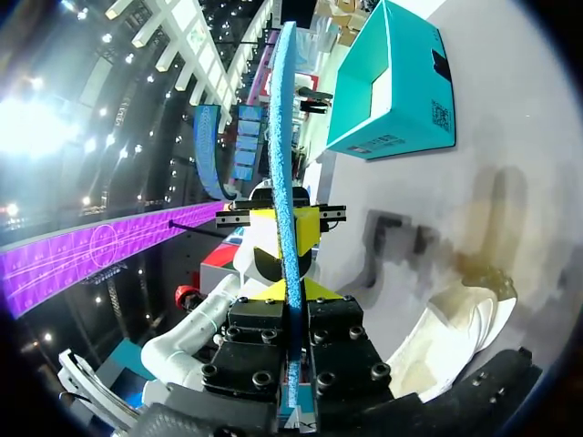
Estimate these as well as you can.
What's the distance from my viewpoint to the surface at x=222, y=259? A rough figure will do.
5.5 meters.
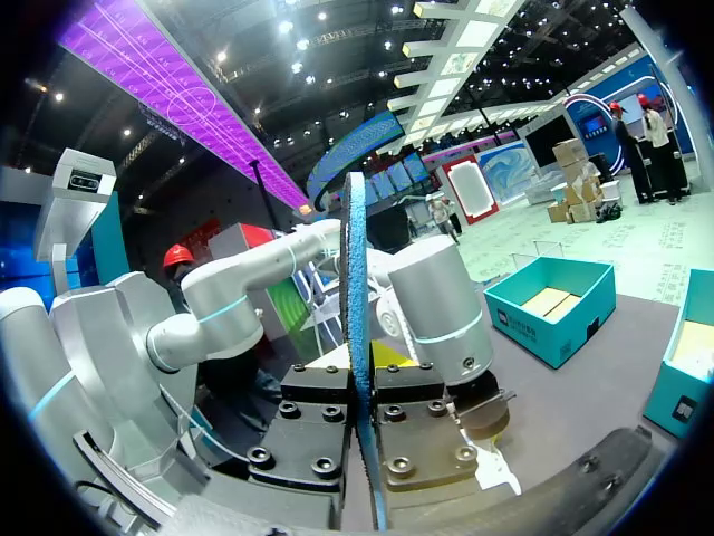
What's the distance from my viewpoint to the surface at x=177, y=228? A rough figure will do.
5.8 meters.
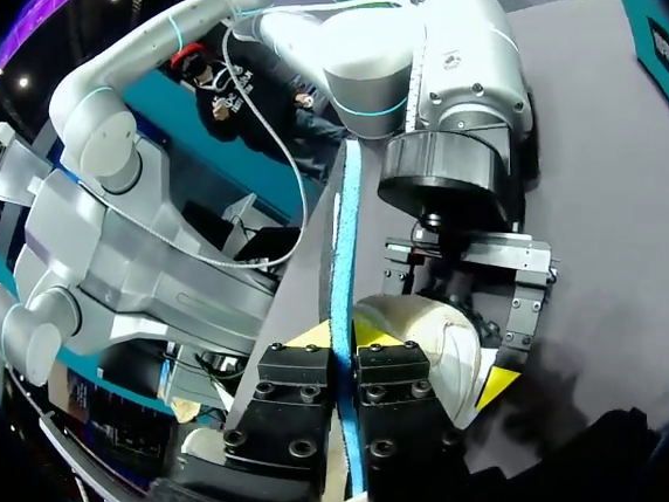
What's the distance from my viewpoint to the surface at x=194, y=130? A rough figure will do.
1.8 meters.
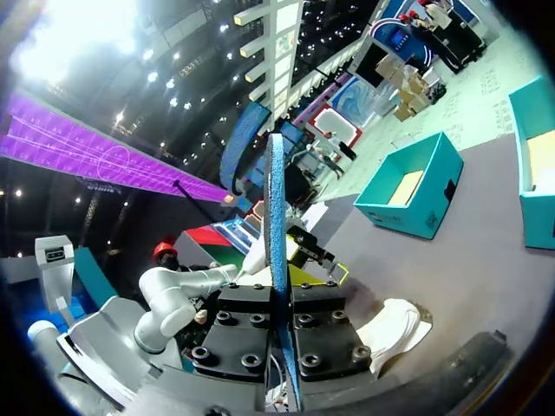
What's the distance from my viewpoint to the surface at x=146, y=97? A rough figure will do.
3.9 meters.
